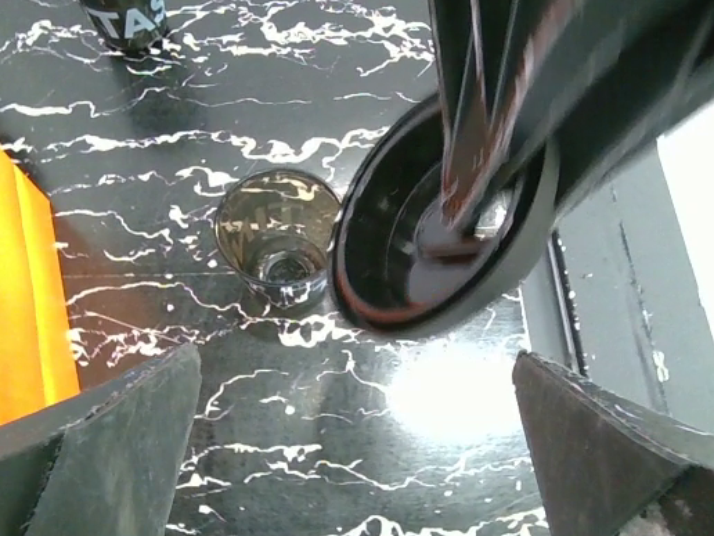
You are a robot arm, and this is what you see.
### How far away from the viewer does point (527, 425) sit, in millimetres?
138 millimetres

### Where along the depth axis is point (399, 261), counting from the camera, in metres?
0.196 metres

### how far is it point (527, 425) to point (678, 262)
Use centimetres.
41.5 centimetres

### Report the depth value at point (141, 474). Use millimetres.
108 millimetres

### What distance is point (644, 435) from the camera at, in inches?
3.4 inches

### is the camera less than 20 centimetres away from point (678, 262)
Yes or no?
No

